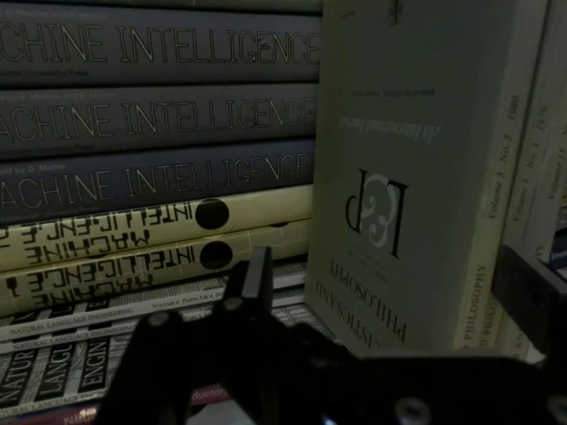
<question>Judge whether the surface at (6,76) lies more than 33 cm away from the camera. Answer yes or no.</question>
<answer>no</answer>
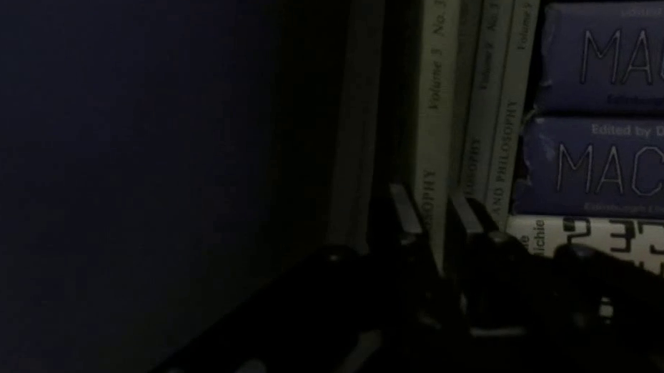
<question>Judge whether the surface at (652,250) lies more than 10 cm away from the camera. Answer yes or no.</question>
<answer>yes</answer>
